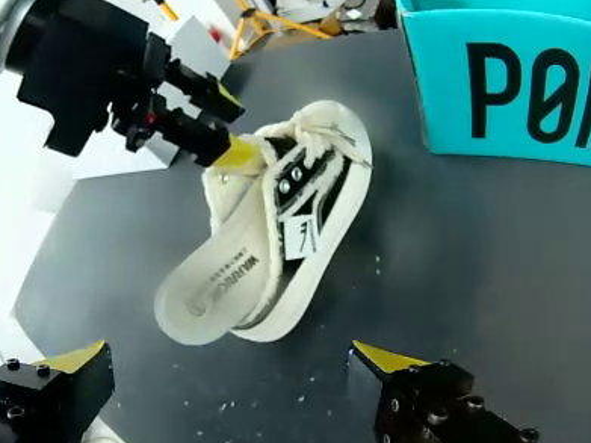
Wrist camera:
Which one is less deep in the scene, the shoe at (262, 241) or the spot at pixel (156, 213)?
The shoe at (262, 241)
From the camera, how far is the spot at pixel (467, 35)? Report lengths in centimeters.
18.4 cm
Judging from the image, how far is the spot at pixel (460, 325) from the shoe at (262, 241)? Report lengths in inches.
7.1 in
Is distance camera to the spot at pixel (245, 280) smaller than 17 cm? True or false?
False
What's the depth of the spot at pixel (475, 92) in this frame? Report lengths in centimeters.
22.6 cm
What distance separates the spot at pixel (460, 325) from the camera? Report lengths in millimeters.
219 mm
